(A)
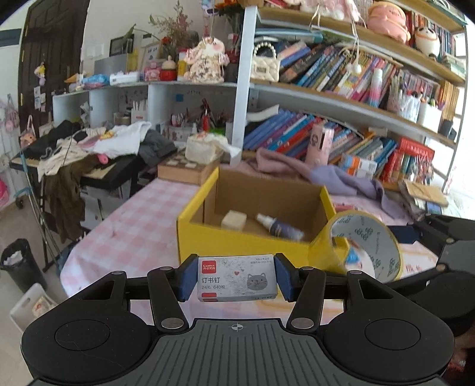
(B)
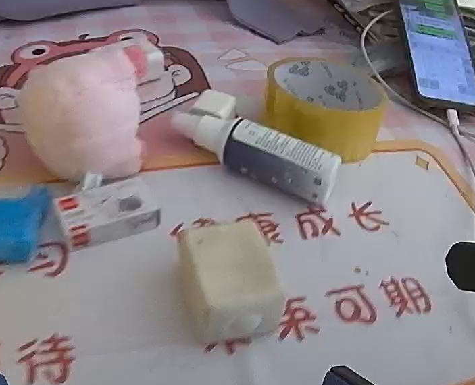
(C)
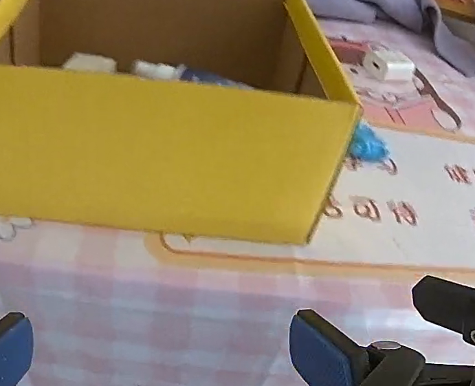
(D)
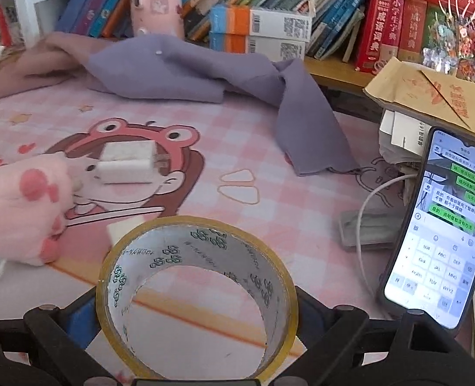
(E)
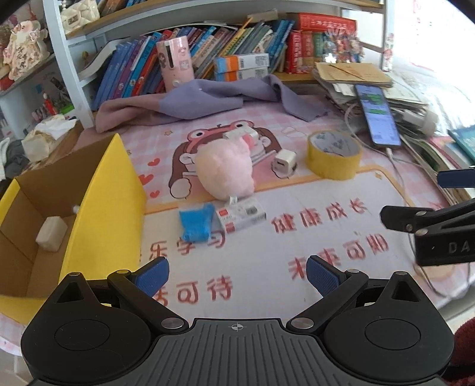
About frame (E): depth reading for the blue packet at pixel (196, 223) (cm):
26.7
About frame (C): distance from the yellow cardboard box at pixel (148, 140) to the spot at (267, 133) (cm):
6.9
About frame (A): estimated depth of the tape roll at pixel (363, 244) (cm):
21.2
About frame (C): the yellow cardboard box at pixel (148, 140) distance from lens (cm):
29.2
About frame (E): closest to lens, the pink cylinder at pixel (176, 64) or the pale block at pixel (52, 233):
pale block
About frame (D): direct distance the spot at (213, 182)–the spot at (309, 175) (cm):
9.8
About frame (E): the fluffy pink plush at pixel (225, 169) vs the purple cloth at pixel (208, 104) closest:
fluffy pink plush
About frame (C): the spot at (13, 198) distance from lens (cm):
31.5
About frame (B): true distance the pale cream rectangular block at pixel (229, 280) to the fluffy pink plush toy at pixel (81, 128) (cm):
12.0
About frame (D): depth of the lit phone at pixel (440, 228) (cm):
21.2
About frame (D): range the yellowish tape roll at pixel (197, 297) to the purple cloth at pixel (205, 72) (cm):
31.2
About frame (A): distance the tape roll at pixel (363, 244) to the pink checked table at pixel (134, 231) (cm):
42.1
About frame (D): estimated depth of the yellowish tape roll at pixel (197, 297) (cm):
21.8
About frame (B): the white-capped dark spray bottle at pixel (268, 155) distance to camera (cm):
31.2
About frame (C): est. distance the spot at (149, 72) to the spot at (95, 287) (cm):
22.7
